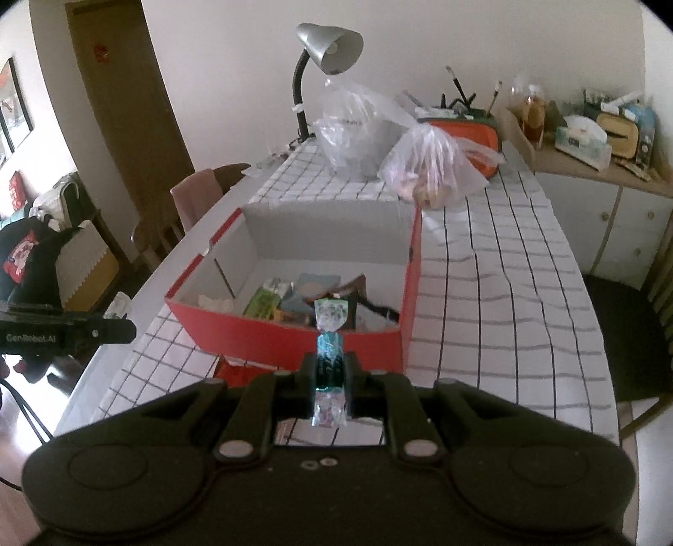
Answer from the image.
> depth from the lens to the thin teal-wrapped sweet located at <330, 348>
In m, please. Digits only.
0.125
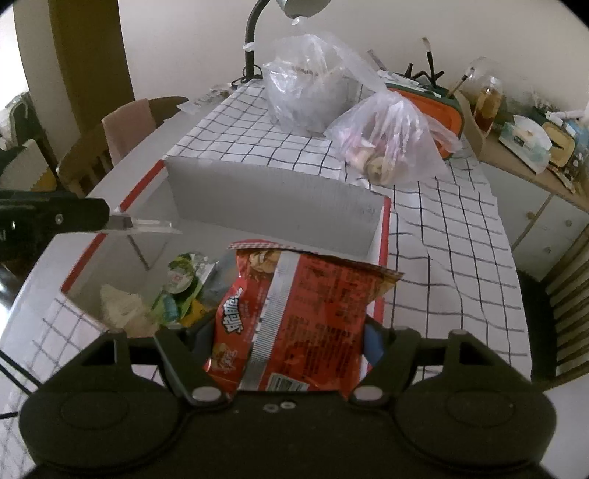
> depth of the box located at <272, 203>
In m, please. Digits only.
0.322
